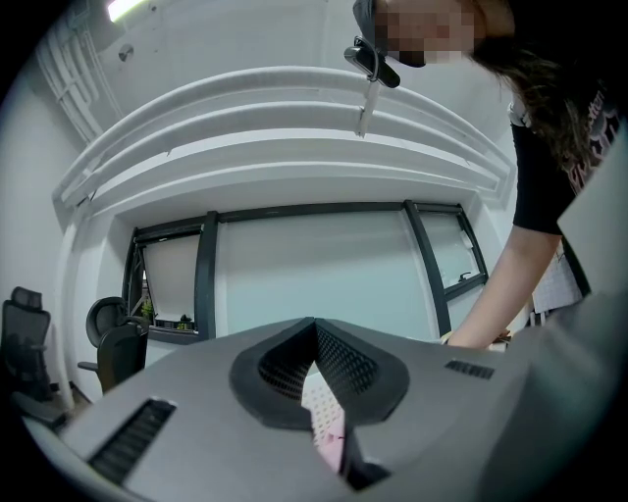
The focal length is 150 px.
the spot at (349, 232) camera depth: 1165 millimetres
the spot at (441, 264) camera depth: 1110 millimetres
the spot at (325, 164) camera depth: 917 millimetres
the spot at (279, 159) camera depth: 909 millimetres
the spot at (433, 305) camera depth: 967 millimetres
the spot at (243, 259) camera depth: 1010 millimetres
